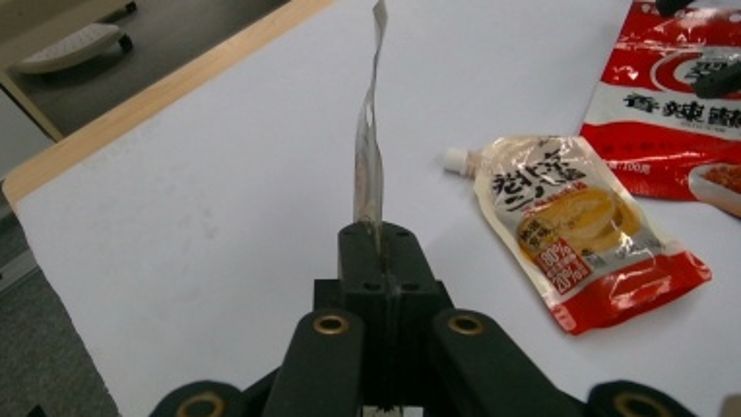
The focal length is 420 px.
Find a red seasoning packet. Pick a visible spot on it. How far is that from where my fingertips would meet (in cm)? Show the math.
Where the fingertips would meet: at (366, 260), depth ≈ 11.4 cm
Red seasoning packet: at (608, 268), depth ≈ 24.7 cm
Ahead = object depth - fingertip depth = 24.7 - 11.4 = 13.3 cm
Right of the fingertips ≈ 15.5 cm
Down from the fingertips ≈ 1.4 cm
Total distance = √(ahead² + right² + down²) = √(13.3² + 15.5² + 1.4²) = 20.5 cm
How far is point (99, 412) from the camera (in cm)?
92.1
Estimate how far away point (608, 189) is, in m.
0.284
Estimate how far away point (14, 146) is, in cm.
126.8
